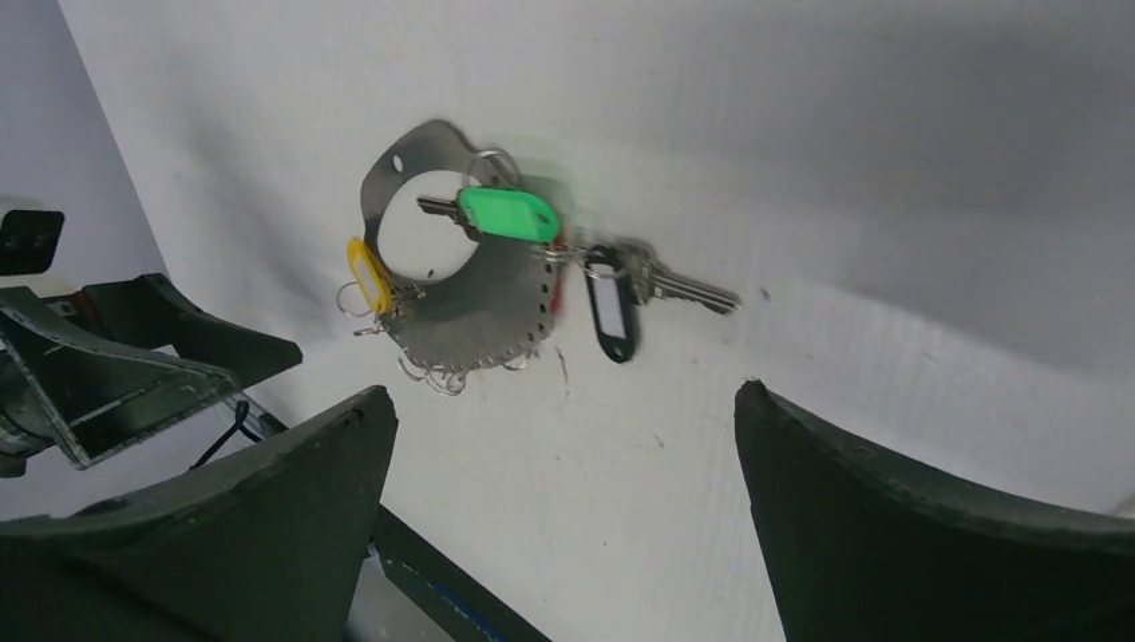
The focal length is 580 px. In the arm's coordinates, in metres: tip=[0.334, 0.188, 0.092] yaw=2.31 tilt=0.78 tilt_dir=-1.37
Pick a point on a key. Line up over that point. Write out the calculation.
Key: at (656, 284)
Spot straight below the gripper: (705, 296)
Offset right in the picture ≈ -0.020 m
Offset up in the picture ≈ -0.001 m
Picture right, in the arm's axes = (cos(yaw), sin(yaw)) = (cos(2.31), sin(2.31)) = (-0.674, 0.739)
Picture up, in the arm's axes = (-sin(yaw), cos(yaw)) = (-0.739, -0.674)
Move = offset right × picture right + offset up × picture up = -0.020 × (-0.674, 0.739) + (-0.001) × (-0.739, -0.674) = (0.014, -0.014) m
Target = tip + move = (0.334, 0.188) + (0.014, -0.014) = (0.348, 0.174) m
Length of the move = √(0.014² + (-0.014)²) = 0.01980 m
Lined up to begin with (within 0.02 m)? 0.01980 < 0.02, so yes
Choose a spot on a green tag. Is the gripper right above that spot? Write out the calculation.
Green tag: at (510, 213)
Spot straight below the gripper: (705, 296)
Offset right in the picture ≈ -0.078 m
Offset up in the picture ≈ 0.017 m
Picture right, in the arm's axes = (cos(yaw), sin(yaw)) = (cos(2.31), sin(2.31)) = (-0.674, 0.739)
Picture up, in the arm's axes = (-sin(yaw), cos(yaw)) = (-0.739, -0.674)
Move = offset right × picture right + offset up × picture up = -0.078 × (-0.674, 0.739) + 0.017 × (-0.739, -0.674) = (0.040, -0.069) m
Target = tip + move = (0.334, 0.188) + (0.040, -0.069) = (0.374, 0.119) m
Length of the move = √(0.040² + (-0.069)²) = 0.080 m
Lined up (within 0.02 m)? 0.080 ≥ 0.02, so no
